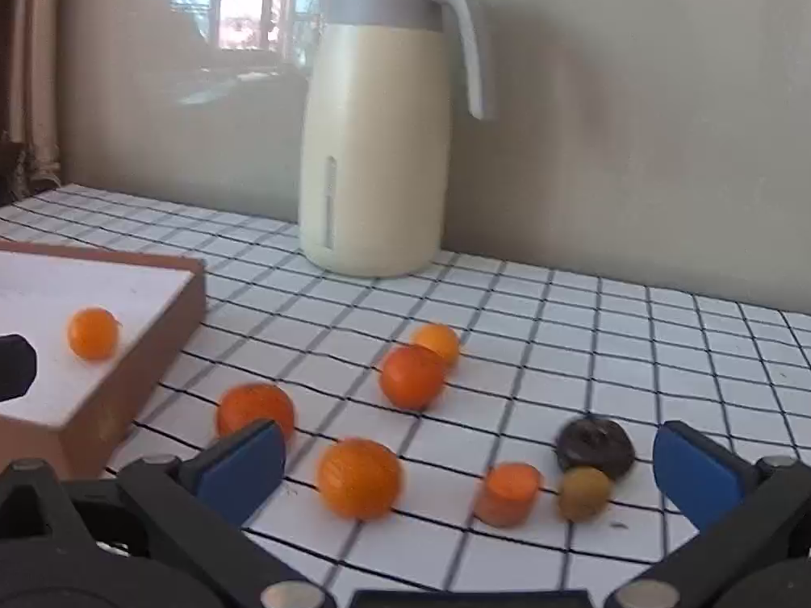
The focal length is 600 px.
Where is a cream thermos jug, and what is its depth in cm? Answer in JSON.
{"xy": [376, 123], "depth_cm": 47.8}
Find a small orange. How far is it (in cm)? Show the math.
Location: (358, 473)
Edges: (317, 472), (401, 486)
Apparent size = sqrt((401 - 317)**2 + (486 - 472)**2) = 85 px
Actual size ~ 3.9 cm
Depth = focal length * actual size / apparent size = 600 * 3.9 / 85 = 27.5 cm
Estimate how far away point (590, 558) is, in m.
0.25
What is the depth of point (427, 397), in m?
0.34
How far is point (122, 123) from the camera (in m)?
0.70
